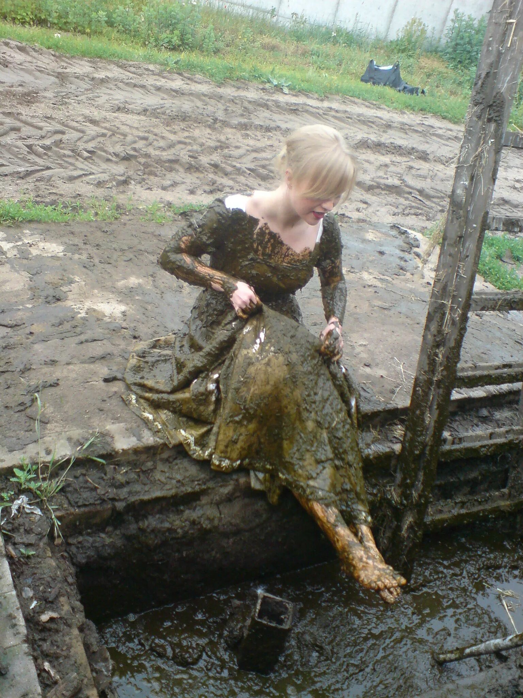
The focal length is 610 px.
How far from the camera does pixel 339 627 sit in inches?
127

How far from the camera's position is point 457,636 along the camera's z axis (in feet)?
10.8

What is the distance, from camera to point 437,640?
3238 mm

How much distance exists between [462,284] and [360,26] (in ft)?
47.9

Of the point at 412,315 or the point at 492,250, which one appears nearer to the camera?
the point at 412,315

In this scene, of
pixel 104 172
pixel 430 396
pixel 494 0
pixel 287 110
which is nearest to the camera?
pixel 494 0

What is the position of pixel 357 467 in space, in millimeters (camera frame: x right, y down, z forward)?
(457, 566, 2922)

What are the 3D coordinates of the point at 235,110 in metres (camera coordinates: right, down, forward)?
(-0.39, -3.58, 9.20)

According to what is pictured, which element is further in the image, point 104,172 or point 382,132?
point 382,132

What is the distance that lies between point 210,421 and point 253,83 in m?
8.85

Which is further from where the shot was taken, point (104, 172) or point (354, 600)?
point (104, 172)

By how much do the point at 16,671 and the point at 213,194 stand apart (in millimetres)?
5869

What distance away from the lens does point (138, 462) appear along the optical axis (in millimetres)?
2947

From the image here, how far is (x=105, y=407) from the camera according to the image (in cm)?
317

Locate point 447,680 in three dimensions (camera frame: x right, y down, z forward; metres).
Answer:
(0.92, 1.64, 3.03)

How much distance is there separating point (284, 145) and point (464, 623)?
2707mm

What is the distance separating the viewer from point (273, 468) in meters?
2.87

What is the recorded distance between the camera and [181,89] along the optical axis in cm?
907

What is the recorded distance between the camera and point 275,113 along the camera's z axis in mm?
9594

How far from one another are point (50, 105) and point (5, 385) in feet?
18.7

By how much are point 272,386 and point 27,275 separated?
2.50 meters

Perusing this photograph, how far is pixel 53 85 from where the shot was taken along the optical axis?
322 inches

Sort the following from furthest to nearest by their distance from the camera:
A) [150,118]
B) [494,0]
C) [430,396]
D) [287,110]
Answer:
1. [287,110]
2. [150,118]
3. [430,396]
4. [494,0]
